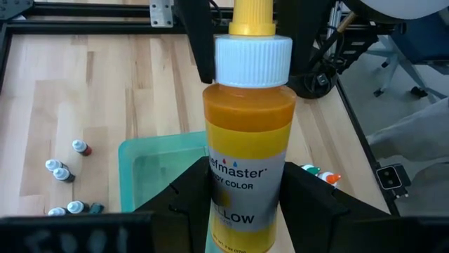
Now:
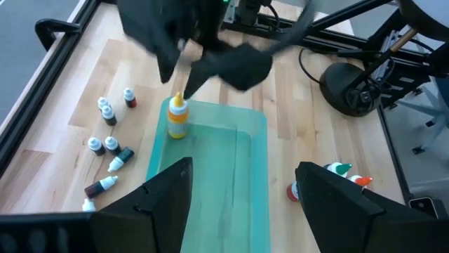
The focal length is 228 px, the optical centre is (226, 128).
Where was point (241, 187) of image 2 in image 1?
hidden
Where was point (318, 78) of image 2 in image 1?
hidden
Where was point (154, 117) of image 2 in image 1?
[115, 159]
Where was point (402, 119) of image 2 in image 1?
[360, 65]
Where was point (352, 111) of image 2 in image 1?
[312, 95]
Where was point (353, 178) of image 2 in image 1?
[324, 176]
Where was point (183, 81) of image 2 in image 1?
[136, 108]
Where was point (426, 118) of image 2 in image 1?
[381, 60]
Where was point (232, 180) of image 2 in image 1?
hidden
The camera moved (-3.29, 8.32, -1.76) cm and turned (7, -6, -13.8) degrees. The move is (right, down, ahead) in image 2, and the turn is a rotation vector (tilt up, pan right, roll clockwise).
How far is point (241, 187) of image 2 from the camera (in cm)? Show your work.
Match in image 1: hidden, so can't triangulate
Estimated depth ≈ 41.1 cm
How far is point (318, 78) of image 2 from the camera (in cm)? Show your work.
Match in image 1: hidden, so can't triangulate
Estimated depth ≈ 58.2 cm
